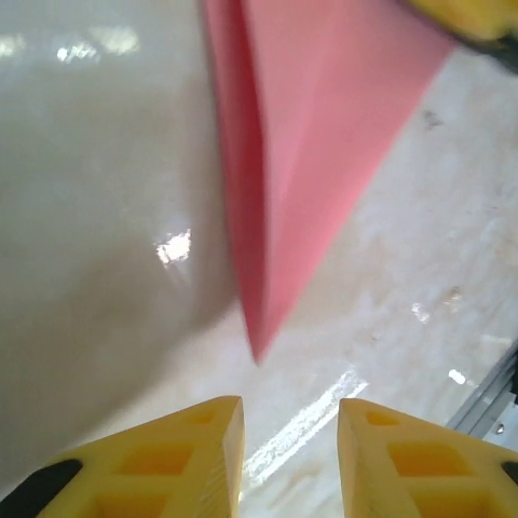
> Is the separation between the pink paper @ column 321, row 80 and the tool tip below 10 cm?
Yes.
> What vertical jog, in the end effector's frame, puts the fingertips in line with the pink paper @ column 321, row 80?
Up: 6.7 cm.
